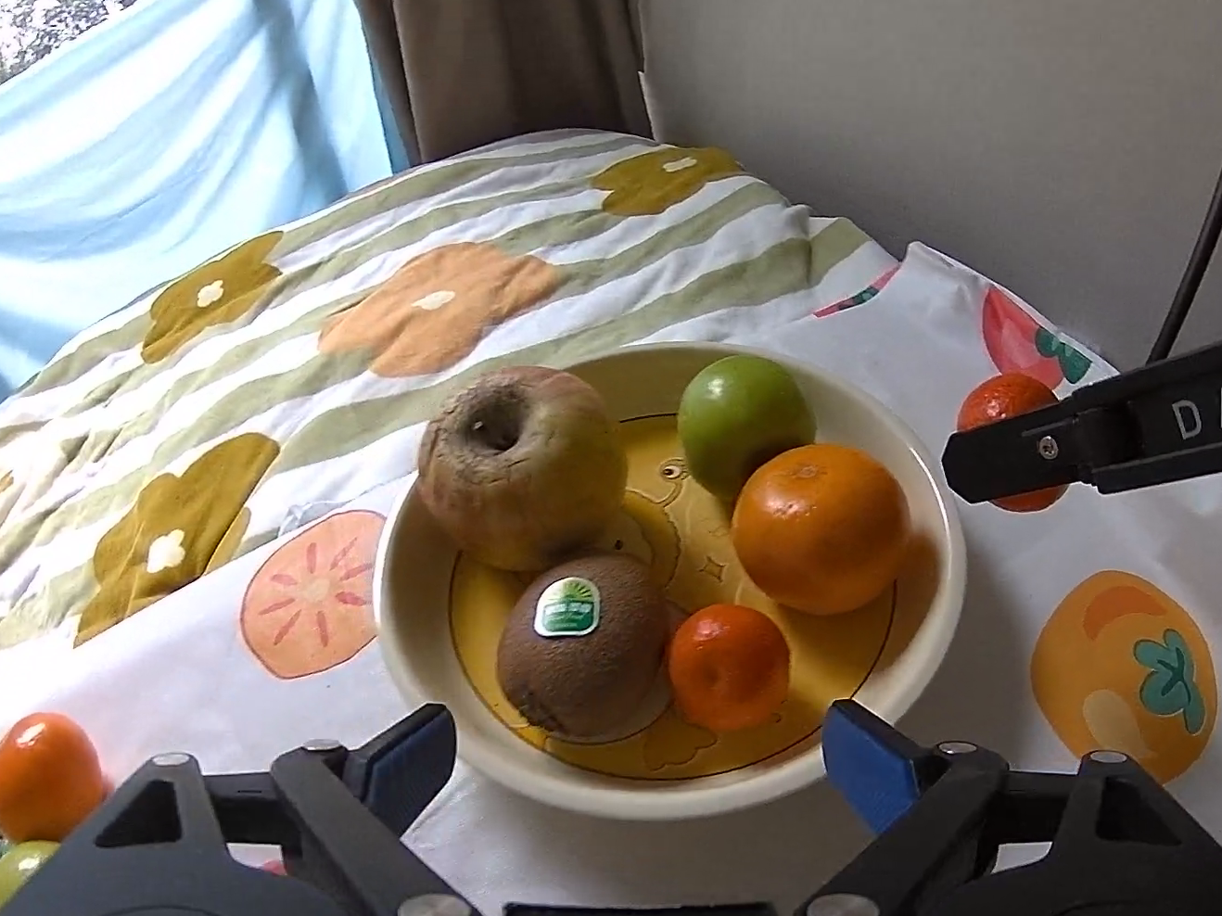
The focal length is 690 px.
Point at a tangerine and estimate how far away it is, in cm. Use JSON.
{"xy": [822, 515], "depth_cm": 20.5}
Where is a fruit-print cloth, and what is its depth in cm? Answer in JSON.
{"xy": [1172, 628], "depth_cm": 21.5}
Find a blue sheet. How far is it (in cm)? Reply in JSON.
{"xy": [210, 117], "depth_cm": 99.9}
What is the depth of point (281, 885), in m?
0.060
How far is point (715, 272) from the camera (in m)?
0.717
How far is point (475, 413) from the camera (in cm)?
22.8
